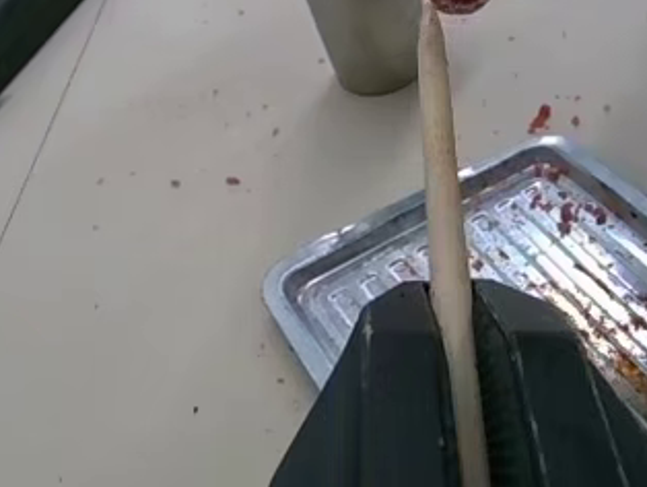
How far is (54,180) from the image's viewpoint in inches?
16.09

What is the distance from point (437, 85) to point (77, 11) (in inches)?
17.62

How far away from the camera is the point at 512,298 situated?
0.272 feet

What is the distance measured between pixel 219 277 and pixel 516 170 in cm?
12.7

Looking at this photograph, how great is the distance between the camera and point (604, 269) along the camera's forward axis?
0.914 ft

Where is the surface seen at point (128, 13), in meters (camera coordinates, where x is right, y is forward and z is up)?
(-0.119, 0.511, 0.141)

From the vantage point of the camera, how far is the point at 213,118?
41.1cm

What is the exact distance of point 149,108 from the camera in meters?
0.432

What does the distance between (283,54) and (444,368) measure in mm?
380

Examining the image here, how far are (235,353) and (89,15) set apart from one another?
31.0cm

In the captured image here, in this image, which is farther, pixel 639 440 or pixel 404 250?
pixel 404 250

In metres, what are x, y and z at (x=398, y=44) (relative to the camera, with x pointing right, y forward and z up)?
(0.034, 0.361, 0.088)

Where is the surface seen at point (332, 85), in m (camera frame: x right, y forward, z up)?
(0.005, 0.405, 0.078)

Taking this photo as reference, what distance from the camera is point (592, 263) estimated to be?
28.1 centimetres

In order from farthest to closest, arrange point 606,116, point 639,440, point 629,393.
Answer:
point 606,116, point 629,393, point 639,440

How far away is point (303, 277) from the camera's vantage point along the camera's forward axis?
30.7cm

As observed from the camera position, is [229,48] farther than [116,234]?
Yes

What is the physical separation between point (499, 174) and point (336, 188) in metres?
0.071

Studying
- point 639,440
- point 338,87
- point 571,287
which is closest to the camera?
point 639,440

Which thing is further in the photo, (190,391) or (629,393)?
(190,391)

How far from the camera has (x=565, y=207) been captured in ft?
0.993

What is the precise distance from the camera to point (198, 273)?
1.101 feet

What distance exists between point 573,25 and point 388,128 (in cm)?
10.8
